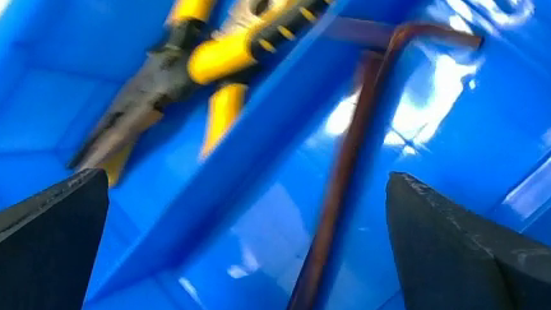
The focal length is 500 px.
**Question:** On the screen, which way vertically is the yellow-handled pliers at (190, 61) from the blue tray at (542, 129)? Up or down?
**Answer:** Up

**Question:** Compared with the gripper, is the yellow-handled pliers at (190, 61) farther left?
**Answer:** Yes

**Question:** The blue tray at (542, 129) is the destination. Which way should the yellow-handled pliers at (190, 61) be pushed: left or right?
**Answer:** Right

